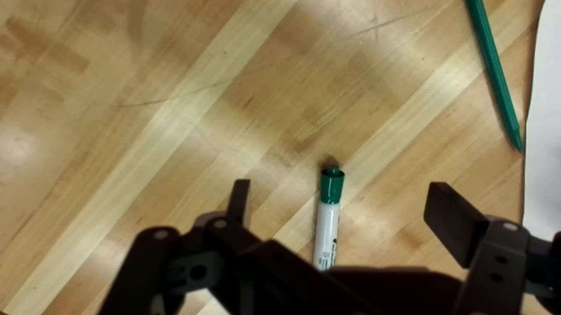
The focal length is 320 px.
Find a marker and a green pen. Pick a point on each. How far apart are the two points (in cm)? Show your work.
Marker: pixel (327, 227), depth ≈ 25.3 cm
Green pen: pixel (495, 74), depth ≈ 22.7 cm
Offset in the image plane ≈ 16.2 cm
Depth offset = 25.3 - 22.7 = 2.6 cm
Straight-line distance = sqrt(offset in the image plane^2 + depth offset^2) = sqrt(16.2^2 + 2.6^2) = 16.4 cm
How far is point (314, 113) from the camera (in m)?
0.238
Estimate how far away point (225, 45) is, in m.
0.218
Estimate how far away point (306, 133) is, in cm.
24.2
